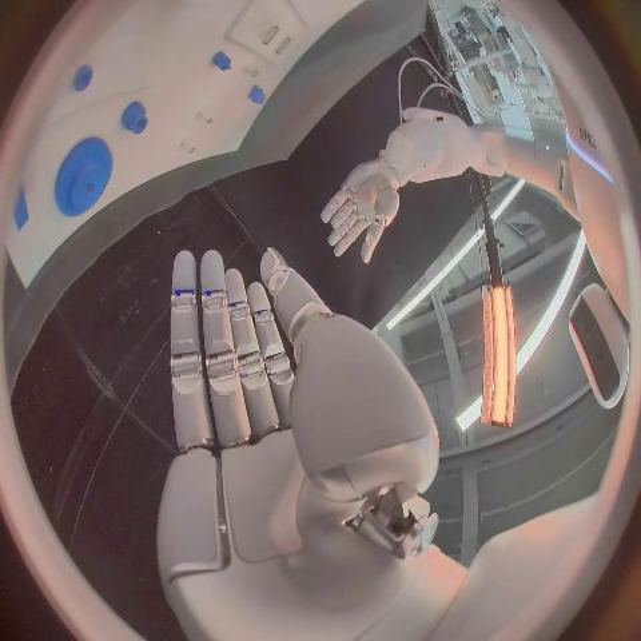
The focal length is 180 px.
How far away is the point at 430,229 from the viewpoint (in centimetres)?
103.5

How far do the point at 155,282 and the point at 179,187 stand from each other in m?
0.489

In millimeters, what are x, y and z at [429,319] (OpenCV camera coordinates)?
(2032, -4, 2801)

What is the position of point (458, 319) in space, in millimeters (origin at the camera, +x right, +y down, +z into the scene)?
(2346, -4, 2370)

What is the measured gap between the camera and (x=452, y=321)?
2454 mm

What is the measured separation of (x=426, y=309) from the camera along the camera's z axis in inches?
112.64

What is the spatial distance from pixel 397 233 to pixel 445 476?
184.0cm

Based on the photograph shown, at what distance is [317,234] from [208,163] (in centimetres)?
73.7

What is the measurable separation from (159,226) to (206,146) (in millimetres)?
553

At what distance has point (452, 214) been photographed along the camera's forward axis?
99.9 centimetres

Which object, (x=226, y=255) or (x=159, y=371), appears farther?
(x=226, y=255)

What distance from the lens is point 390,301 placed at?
127.1cm

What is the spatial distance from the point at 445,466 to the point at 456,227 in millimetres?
1737

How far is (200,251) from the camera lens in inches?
26.64

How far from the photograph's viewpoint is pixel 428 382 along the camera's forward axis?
249.8 centimetres

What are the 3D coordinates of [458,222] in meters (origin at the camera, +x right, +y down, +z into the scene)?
(1.105, -0.600, 1.036)

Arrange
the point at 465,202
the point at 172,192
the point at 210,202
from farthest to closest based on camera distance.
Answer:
1. the point at 465,202
2. the point at 210,202
3. the point at 172,192

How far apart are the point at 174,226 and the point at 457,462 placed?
2.468 meters

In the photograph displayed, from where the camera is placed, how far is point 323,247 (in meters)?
0.990

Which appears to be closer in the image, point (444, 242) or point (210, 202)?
point (210, 202)

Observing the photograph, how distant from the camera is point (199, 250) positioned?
672 millimetres

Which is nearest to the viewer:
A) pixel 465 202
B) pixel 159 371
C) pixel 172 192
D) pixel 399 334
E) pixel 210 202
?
pixel 172 192

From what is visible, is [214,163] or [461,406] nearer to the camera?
[214,163]
